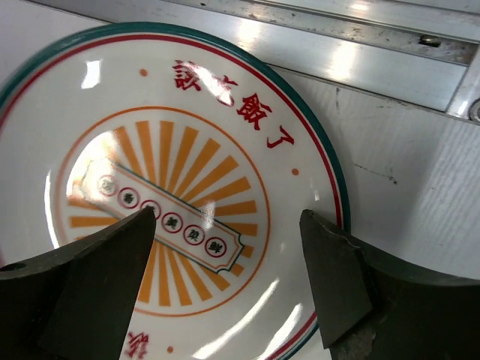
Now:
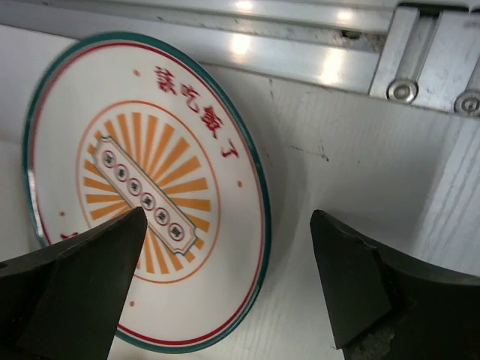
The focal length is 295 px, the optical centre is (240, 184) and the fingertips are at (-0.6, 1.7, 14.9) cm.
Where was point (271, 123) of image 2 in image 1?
[332, 135]
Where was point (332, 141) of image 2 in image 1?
[402, 162]
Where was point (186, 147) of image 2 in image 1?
[216, 148]
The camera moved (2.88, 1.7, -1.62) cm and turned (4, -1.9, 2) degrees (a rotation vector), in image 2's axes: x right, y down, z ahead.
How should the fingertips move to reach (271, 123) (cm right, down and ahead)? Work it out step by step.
Match in image 1: (332, 135)
Lens distortion: small
Without the rotation = (332, 135) rotated by (-4, 1.9, -2) degrees = (340, 152)
Shift in x = 340 - 271 = 69 px
Pixels from centre = 340 - 240 = 100 px
Depth = (focal length * move right - pixels from centre * move ahead) / shift = (295 * 2.88 - 100 * (-1.62)) / 69 = (849.6 - (-162)) / 69 = 1011.6 / 69 = 14.7 cm
Right of the camera = (x - centre x) * depth / focal length = (271 - 240) * 14.7 / 295 = 1.5 cm
Down from the camera = (y - centre y) * depth / focal length = (123 - 184) * 14.7 / 295 = -3.0 cm
From the fingertips = (right, down, depth) - fingertips = (1.5, -3.0, 14.7) - (-0.6, 1.7, 14.9) = (2.1, -4.7, -0.2) cm
Would closing now pinch that exact spot? no
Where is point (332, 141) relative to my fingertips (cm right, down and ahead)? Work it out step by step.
Match in image 1: (402, 162)
Lens distortion: small
Without the rotation = (402, 162) rotated by (-4, 1.9, -2) degrees = (414, 177)
Shift in x = 414 - 332 = 82 px
Pixels from centre = 414 - 240 = 174 px
Depth = (focal length * move right - pixels from centre * move ahead) / shift = (295 * 2.88 - 174 * (-1.62)) / 82 = (849.6 - (-281.88)) / 82 = 1131.48 / 82 = 13.8 cm
Right of the camera = (x - centre x) * depth / focal length = (332 - 240) * 13.8 / 295 = 4.3 cm
Down from the camera = (y - centre y) * depth / focal length = (141 - 184) * 13.8 / 295 = -2.0 cm
From the fingertips = (right, down, depth) - fingertips = (4.3, -2.0, 13.8) - (-0.6, 1.7, 14.9) = (4.9, -3.7, -1.1) cm
Would closing now pinch that exact spot? no
